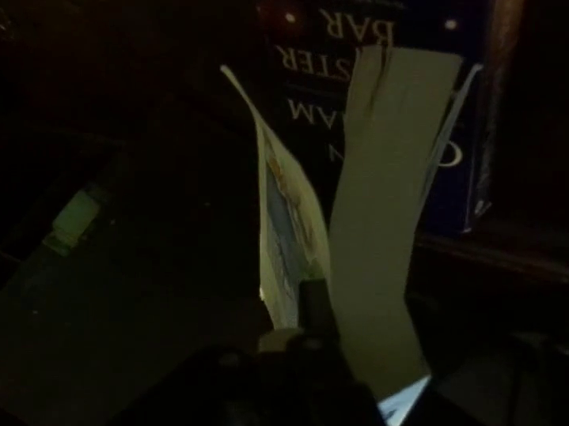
From where the camera stands, is the surface at 201,130 or the surface at 184,268 closer?
A: the surface at 201,130
B: the surface at 184,268
Answer: B
what depth is the surface at 119,156 at
A: 40 cm
B: 13 cm
C: 23 cm
D: 69 cm
Answer: A
What's the 3D distance the surface at 240,250 to the surface at 102,43?
A: 9 cm
B: 20 cm
C: 96 cm
D: 44 cm
Answer: B
Distance of the surface at 202,243 from the lens?
A: 162 cm
B: 36 cm
C: 342 cm
D: 77 cm
Answer: B
Say the depth of the surface at 74,210.
A: 8 cm
B: 13 cm
C: 37 cm
D: 22 cm
Answer: C
What's the range from the camera to the surface at 240,250?
A: 17 cm
B: 76 cm
C: 36 cm
D: 8 cm
Answer: C
Compute the norm of the vector from the surface at 119,156 to the surface at 184,268.
A: 10 cm
B: 21 cm
C: 5 cm
D: 2 cm
Answer: A
